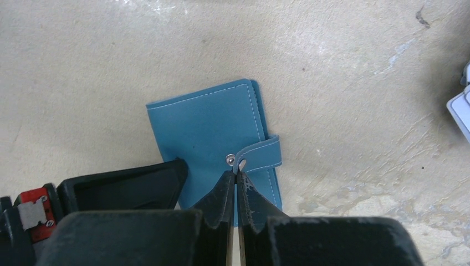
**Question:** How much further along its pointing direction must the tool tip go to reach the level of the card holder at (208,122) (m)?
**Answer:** 0.041 m

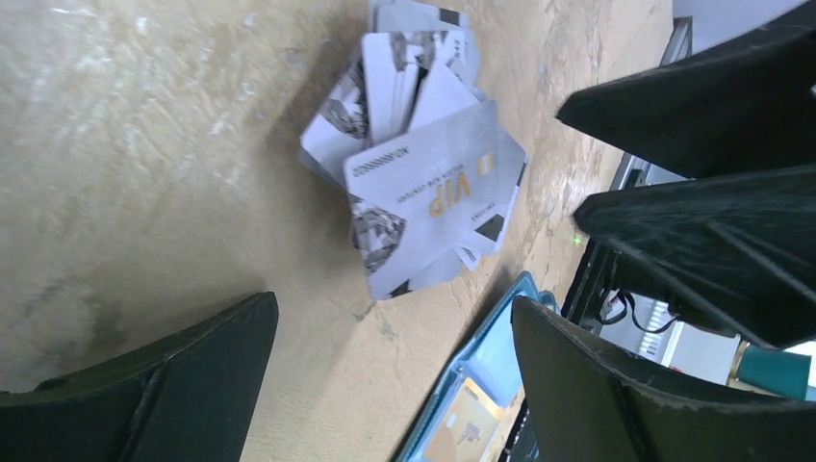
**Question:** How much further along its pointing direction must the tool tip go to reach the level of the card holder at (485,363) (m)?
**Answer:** 0.038 m

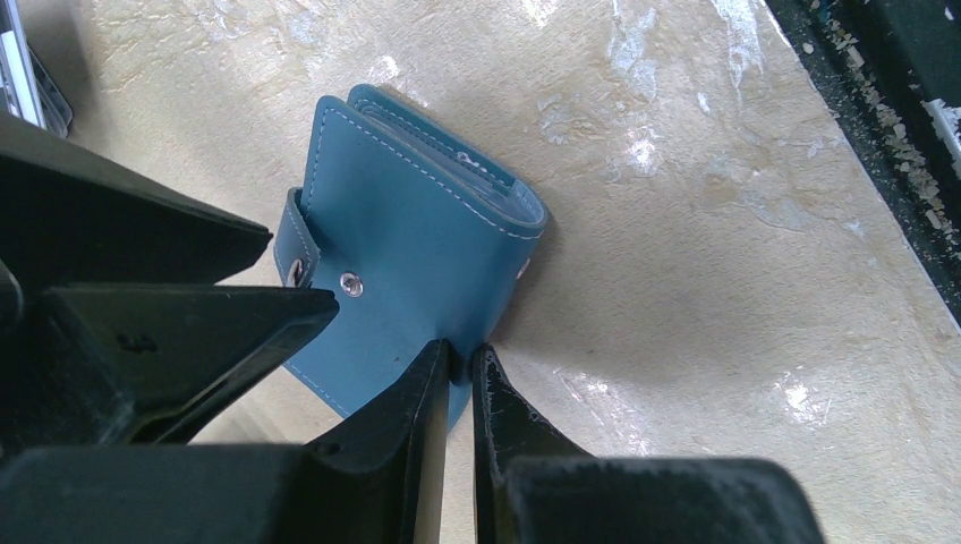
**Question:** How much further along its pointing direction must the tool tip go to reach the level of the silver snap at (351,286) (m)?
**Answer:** 0.020 m

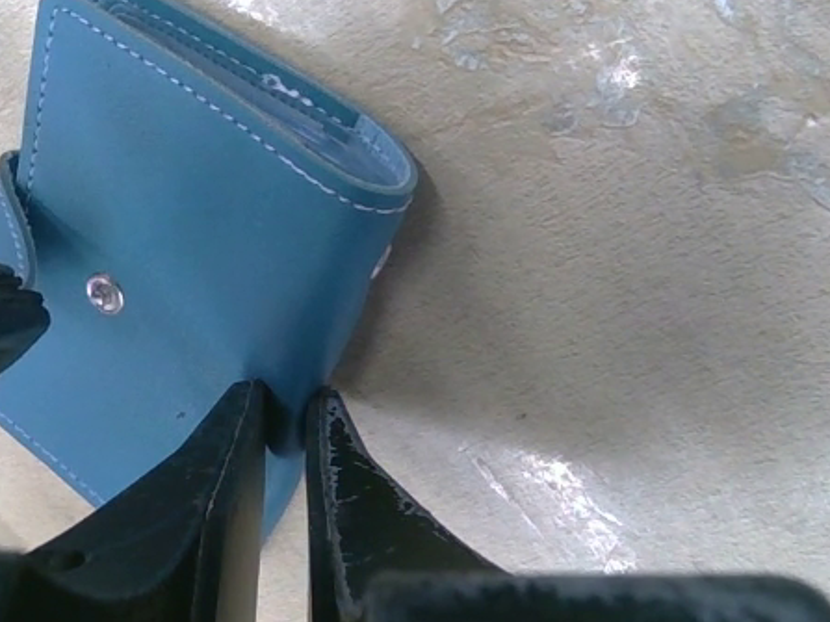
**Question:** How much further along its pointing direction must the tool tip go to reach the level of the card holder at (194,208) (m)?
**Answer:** 0.019 m

